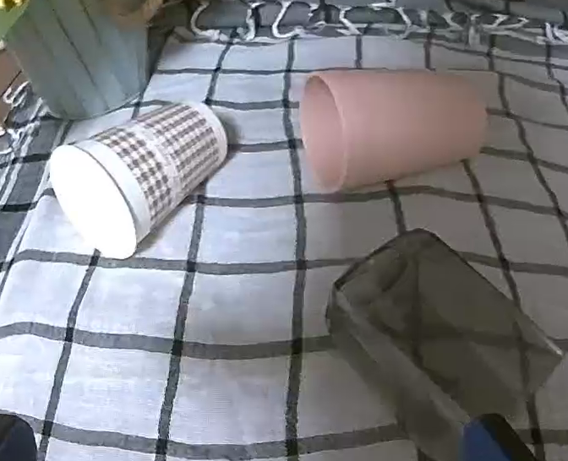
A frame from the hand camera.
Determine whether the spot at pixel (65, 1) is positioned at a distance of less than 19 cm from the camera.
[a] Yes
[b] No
[b]
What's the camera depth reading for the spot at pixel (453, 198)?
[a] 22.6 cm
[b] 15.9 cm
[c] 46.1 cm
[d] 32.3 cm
[d]
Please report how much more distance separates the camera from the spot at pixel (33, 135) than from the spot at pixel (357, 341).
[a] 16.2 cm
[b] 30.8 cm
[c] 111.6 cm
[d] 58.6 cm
[a]
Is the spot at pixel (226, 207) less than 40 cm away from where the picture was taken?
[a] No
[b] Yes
[b]
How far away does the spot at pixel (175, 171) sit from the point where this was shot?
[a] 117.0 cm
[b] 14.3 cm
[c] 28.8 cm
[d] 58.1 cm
[c]
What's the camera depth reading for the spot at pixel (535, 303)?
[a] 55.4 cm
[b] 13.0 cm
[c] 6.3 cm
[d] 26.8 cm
[d]
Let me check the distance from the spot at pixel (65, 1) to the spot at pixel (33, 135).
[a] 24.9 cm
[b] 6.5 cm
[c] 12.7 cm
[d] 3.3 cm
[c]
